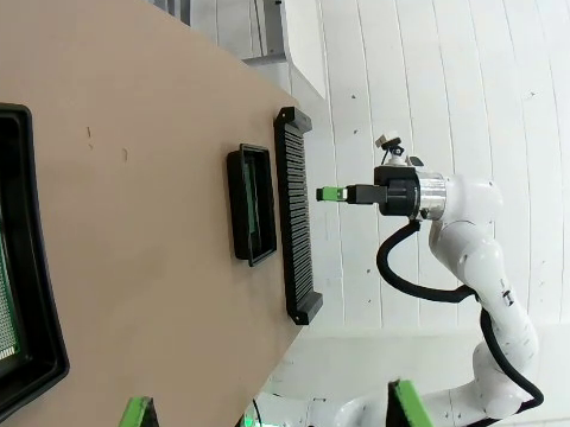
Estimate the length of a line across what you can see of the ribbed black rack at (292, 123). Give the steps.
Real span ≈ 47.1 cm
Edge pixels: (291, 107), (305, 324)
Span in pixels = √((305 − 291)² + (324 − 107)²) = 217 px
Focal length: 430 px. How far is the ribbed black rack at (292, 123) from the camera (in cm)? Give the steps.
Distance = focal length × real span / span in pixels = 430 × 47.1 / 217 = 93.3 cm
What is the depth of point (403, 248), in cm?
203.3
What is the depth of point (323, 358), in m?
2.205
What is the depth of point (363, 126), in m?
1.963
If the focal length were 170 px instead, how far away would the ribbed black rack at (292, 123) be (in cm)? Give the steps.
Distance = focal length × real span / span in pixels = 170 × 47.1 / 217 = 36.9 cm
